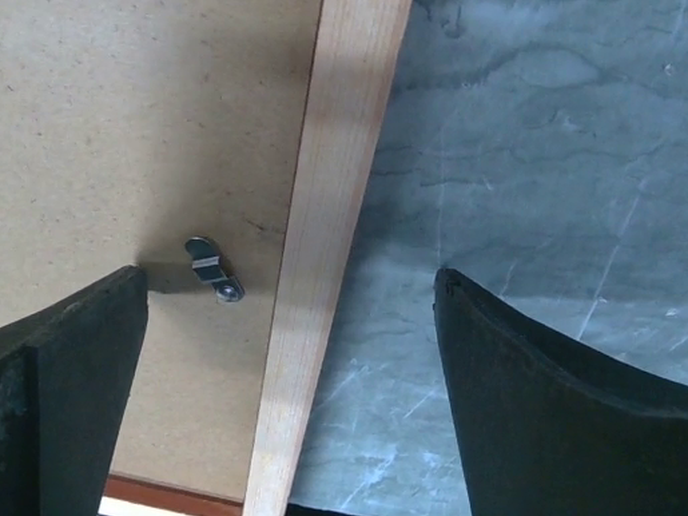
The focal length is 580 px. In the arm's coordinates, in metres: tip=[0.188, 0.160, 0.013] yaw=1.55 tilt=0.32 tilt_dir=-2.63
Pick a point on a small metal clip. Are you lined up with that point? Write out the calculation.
Small metal clip: pixel (210, 265)
Spot straight below the gripper: (287, 278)
Offset right in the picture ≈ -0.021 m
Offset up in the picture ≈ 0.000 m
Picture right, in the arm's axes = (cos(yaw), sin(yaw)) = (cos(1.55), sin(1.55)) = (0.021, 1.000)
Picture up, in the arm's axes = (-sin(yaw), cos(yaw)) = (-1.000, 0.021)
Move = offset right × picture right + offset up × picture up = -0.021 × (0.021, 1.000) + 0.000 × (-1.000, 0.021) = (0.000, -0.021) m
New position = tip + move = (0.188, 0.160) + (0.000, -0.021) = (0.188, 0.139) m
Distance to move = √(0.000² + (-0.021)²) = 0.021 m
Lined up (within 0.02 m)? 0.021 ≥ 0.02, so no
